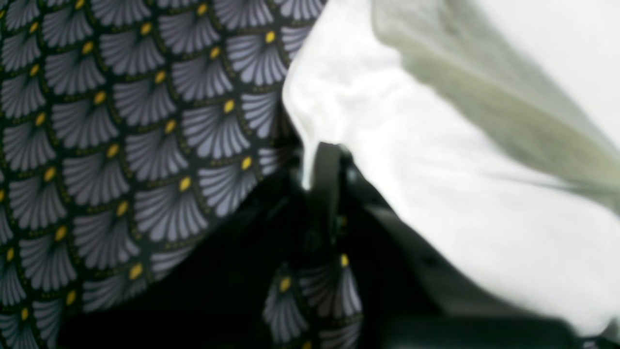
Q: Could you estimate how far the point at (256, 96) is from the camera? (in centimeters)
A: It's roughly 12.6 cm from the lens.
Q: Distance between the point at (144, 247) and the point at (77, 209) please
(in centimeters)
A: Approximately 3.5 cm.
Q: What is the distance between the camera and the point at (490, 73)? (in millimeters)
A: Maybe 122 mm.
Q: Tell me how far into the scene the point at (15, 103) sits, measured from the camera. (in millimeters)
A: The camera is 122 mm from the point at (15, 103).
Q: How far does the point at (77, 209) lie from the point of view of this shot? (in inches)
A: The point at (77, 209) sits about 4.5 in away.
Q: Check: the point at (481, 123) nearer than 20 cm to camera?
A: yes
